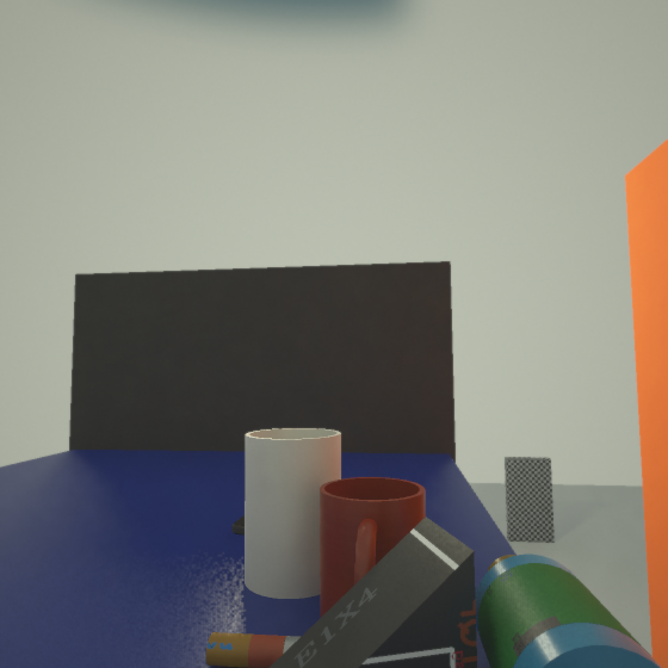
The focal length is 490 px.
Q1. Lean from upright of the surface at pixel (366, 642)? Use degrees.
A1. 51

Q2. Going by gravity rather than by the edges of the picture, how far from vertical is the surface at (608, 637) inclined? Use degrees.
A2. 80

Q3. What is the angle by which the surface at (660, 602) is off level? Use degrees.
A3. 90

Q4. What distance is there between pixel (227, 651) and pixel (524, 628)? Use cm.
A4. 14.5

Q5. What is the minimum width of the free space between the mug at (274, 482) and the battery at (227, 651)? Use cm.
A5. 6.7

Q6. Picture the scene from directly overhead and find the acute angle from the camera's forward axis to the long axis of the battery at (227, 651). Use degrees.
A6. 84

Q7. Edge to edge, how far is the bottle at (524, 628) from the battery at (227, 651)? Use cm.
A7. 8.3

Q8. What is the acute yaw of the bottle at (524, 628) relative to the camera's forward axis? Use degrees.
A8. 6

